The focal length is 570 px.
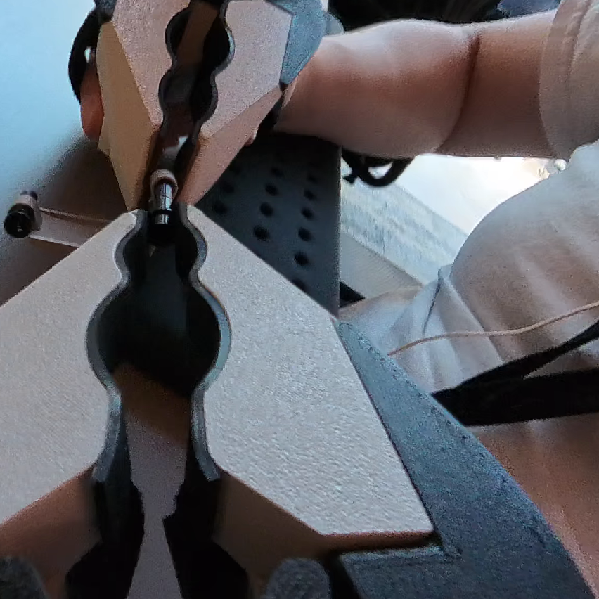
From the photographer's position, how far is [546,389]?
243 millimetres

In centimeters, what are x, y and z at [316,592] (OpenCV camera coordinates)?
(0.0, 3.0, 6.2)

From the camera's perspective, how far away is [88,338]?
87mm

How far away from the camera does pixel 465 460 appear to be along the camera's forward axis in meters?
0.081

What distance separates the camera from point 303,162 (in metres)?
0.351

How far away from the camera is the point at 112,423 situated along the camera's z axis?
74mm

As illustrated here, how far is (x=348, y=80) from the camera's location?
1.186 feet

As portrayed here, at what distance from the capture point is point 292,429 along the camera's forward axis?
0.079 m

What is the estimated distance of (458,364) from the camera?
0.942 feet

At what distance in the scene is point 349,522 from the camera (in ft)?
0.229
